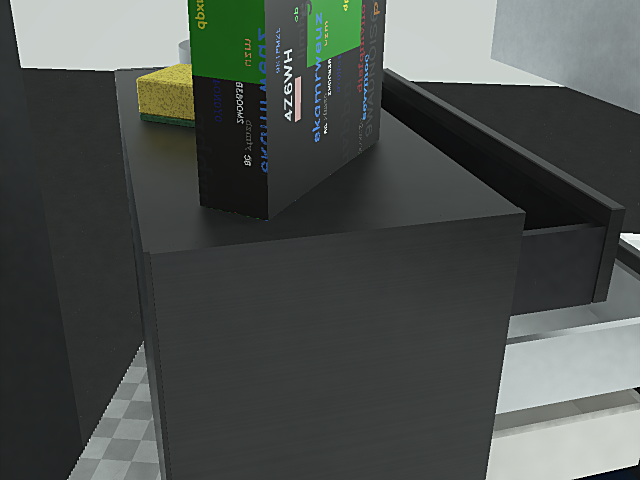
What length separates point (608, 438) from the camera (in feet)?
2.054

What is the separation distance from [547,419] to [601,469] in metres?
0.074

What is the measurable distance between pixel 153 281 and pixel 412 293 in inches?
6.68

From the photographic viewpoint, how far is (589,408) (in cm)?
70.2

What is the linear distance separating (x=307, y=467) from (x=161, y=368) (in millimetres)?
141

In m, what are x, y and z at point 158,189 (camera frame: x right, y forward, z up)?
(-0.113, 0.507, 0.035)

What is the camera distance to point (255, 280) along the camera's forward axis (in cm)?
44.2

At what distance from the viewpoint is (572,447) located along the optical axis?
618mm

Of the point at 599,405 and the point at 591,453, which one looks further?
the point at 599,405

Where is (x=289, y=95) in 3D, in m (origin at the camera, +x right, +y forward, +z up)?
(-0.019, 0.451, 0.090)

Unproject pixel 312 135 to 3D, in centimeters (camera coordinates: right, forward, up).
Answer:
(-0.5, 49.4, 7.2)

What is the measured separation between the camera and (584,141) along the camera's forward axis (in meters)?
4.032

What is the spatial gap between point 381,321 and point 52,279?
1178mm

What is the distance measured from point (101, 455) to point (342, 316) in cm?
45.5

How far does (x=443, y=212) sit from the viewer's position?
47.8 cm

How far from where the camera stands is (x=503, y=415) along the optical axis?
708 millimetres

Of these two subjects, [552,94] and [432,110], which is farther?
[552,94]

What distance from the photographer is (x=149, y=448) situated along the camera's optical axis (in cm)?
80.8

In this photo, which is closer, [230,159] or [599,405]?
[230,159]

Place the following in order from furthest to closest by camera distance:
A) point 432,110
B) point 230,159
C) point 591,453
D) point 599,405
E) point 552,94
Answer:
point 552,94 > point 432,110 > point 599,405 > point 591,453 > point 230,159

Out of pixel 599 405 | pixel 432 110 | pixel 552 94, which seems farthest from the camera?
pixel 552 94

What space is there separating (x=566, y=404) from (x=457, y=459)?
0.712 ft

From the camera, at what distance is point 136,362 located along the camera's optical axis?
956 millimetres
